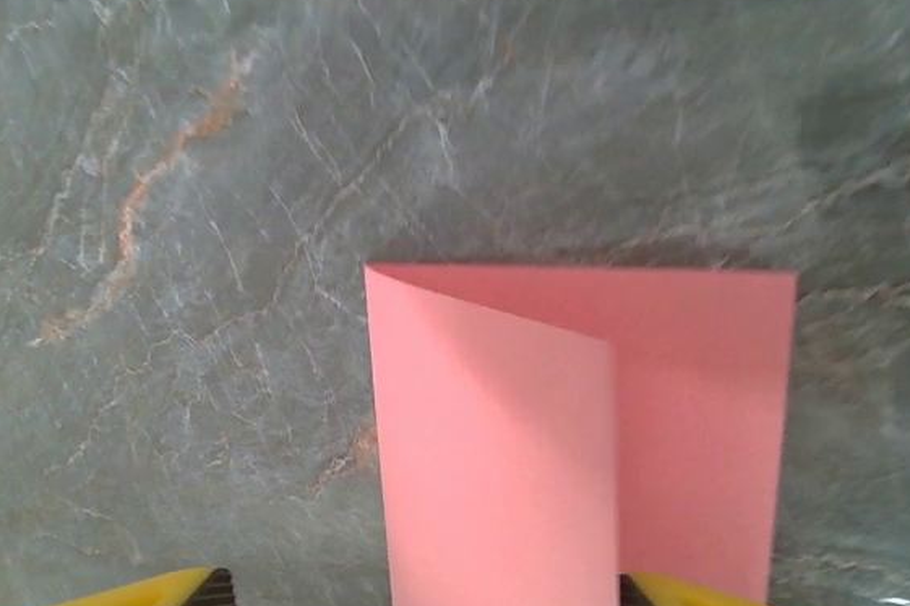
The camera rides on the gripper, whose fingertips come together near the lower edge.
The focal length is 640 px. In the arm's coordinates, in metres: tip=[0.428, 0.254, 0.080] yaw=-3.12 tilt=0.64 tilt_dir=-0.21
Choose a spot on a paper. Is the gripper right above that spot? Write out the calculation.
Paper: pixel (579, 420)
Spot straight below the gripper: (571, 458)
Gap right in the picture: about 0.001 m
Gap up in the picture: about 0.009 m
Picture right, in the arm's axes = (cos(yaw), sin(yaw)) = (cos(-3.12), sin(-3.12)) = (-1.000, -0.022)
Picture up, in the arm's axes = (-sin(yaw), cos(yaw)) = (0.022, -1.000)
Move = gap right * picture right + gap up * picture up = 0.001 * (-1.000, -0.022) + 0.009 * (0.022, -1.000) = (-0.001, -0.009) m
New position = tip + move = (0.428, 0.254) + (-0.001, -0.009) = (0.427, 0.245) m
Distance to move = sqrt((-0.001)^2 + (-0.009)^2) = 0.009 m
Lined up (within 0.02 m)? 0.009 < 0.02, so yes
